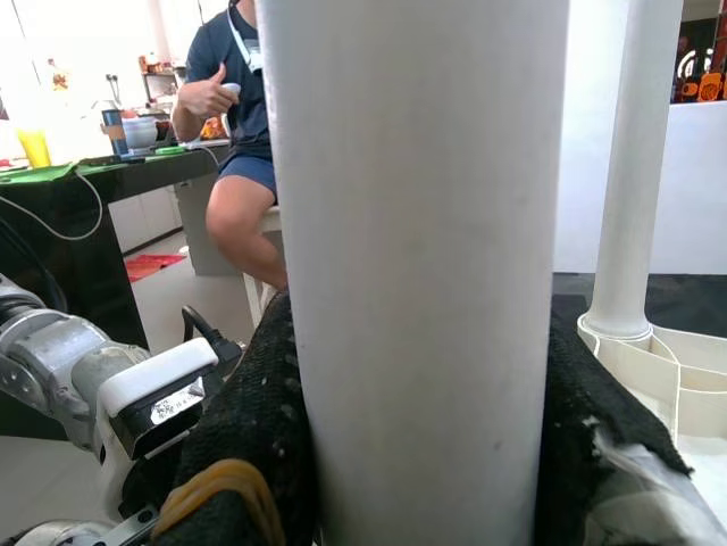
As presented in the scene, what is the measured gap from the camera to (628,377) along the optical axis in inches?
13.58

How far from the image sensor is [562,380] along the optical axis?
2.44 inches

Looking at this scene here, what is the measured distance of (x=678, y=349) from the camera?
1.137ft

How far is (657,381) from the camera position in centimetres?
34.0

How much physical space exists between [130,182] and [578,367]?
1159 millimetres

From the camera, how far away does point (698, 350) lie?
346mm

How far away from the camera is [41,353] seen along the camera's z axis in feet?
0.900

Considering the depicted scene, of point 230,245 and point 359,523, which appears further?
point 230,245

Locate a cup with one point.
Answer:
(113,120)

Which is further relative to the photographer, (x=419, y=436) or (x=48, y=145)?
(x=48, y=145)

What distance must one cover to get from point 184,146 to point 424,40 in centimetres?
128.6

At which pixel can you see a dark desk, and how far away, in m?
(94, 179), 1.000 m

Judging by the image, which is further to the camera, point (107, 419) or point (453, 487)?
point (107, 419)

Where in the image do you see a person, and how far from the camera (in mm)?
(244, 135), 1072 mm

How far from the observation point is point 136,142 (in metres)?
1.174

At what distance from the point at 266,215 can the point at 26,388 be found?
0.779 meters

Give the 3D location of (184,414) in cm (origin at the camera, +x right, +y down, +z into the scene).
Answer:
(-6.8, 5.6, 17.7)

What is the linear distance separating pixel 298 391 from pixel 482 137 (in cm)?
4.0

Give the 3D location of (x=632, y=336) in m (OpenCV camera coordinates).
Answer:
(0.213, 0.054, 0.363)

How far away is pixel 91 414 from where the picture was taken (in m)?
0.249
